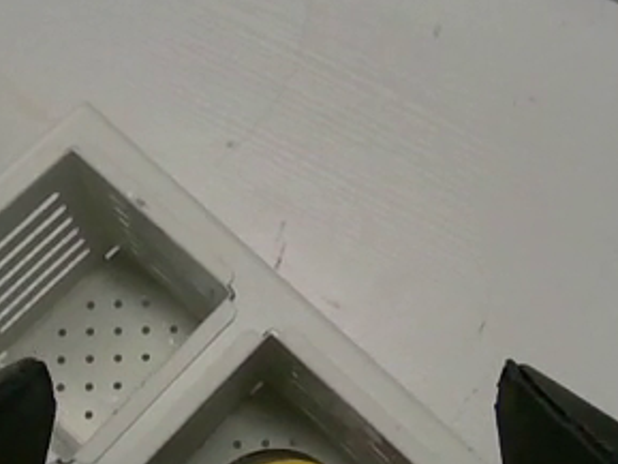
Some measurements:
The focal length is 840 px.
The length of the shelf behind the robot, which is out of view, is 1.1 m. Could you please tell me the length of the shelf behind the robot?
The shelf behind the robot is 1.1 m long.

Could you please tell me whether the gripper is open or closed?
It is open.

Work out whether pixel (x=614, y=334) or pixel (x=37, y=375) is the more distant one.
pixel (x=614, y=334)

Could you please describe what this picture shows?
Two pale plastic baskets with holes in their bases sit side by side on a scuffed white surface, with a round yellow and dark object partly visible in one of them and dark gripper fingertips at the edges of the view.

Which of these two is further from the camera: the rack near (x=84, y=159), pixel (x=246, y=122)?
pixel (x=246, y=122)

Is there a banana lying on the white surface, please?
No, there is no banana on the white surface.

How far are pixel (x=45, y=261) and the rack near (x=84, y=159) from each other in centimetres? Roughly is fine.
7 centimeters

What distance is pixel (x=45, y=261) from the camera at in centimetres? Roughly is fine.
33 centimeters

